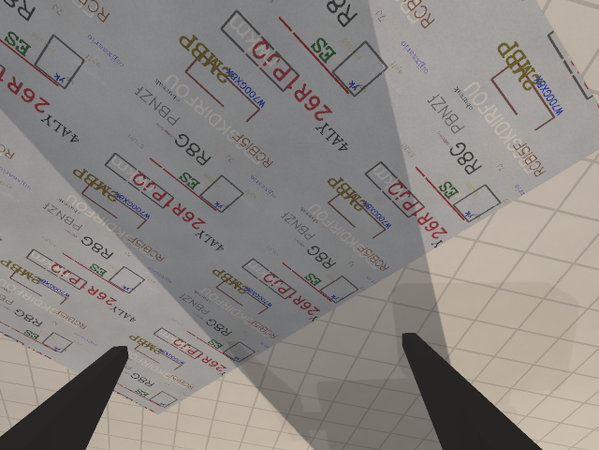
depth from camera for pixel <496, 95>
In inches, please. 6.0in
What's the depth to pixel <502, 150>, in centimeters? 16.6cm
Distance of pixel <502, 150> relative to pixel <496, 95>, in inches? 0.9in
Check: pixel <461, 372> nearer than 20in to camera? yep
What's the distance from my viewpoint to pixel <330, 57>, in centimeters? 14.8cm
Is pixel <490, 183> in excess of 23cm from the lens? nope
